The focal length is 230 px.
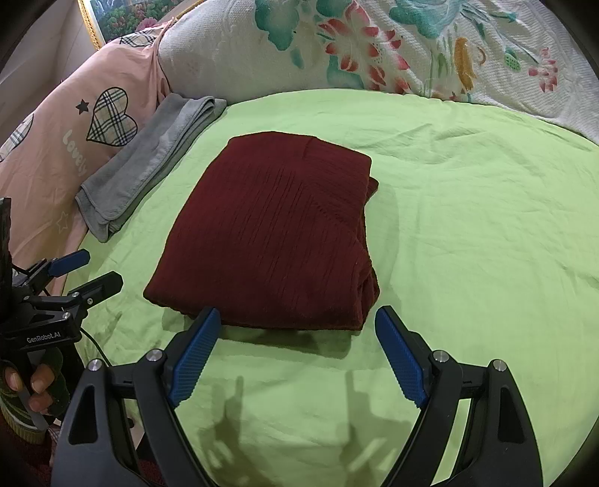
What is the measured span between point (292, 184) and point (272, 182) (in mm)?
21

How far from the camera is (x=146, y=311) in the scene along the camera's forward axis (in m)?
0.257

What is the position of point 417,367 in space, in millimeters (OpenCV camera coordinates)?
(47, 47, 71)

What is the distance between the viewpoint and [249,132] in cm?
43.3

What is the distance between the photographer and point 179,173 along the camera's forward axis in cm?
45.5

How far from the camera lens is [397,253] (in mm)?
227

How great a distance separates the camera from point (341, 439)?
0.439ft

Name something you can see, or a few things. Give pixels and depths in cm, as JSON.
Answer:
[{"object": "sweater", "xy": [273, 236], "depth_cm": 19.3}]

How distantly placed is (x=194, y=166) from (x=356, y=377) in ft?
1.580

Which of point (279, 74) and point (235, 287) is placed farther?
point (279, 74)

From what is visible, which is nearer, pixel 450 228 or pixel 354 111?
pixel 450 228

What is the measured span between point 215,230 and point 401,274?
0.603 feet

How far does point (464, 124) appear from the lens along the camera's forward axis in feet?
0.894

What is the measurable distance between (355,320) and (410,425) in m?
0.105

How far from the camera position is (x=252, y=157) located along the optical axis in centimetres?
26.6

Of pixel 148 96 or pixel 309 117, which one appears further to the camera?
pixel 148 96

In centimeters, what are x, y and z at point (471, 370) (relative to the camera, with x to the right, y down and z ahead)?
(7.1, 5.0, 6.3)

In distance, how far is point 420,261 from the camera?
21.1 centimetres
